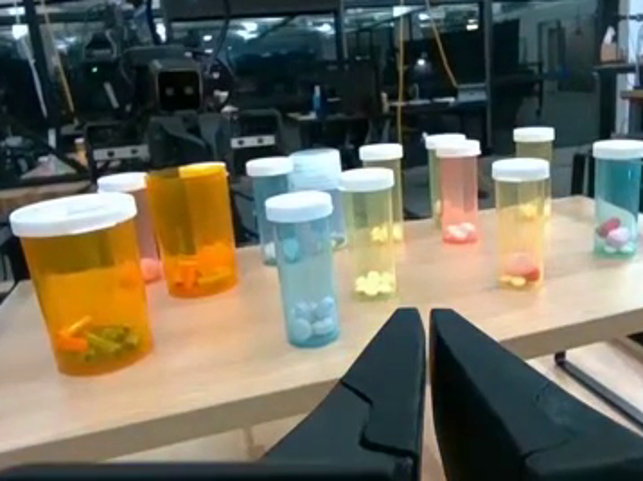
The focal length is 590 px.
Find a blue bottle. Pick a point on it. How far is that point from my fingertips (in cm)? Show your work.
Where the fingertips would meet: at (437, 339), depth ≈ 10.9 cm
Blue bottle: at (299, 210), depth ≈ 22.7 cm
Ahead = object depth - fingertip depth = 22.7 - 10.9 = 11.8 cm
Right of the fingertips ≈ -4.2 cm
Down from the fingertips ≈ -3.0 cm
Total distance = √(ahead² + right² + down²) = √(11.8² + (-4.2)² + (-3.0)²) = 12.9 cm
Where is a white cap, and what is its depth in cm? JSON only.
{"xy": [83, 214], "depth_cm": 22.5}
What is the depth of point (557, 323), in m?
0.250
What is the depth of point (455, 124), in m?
5.061
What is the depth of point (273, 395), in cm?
21.4
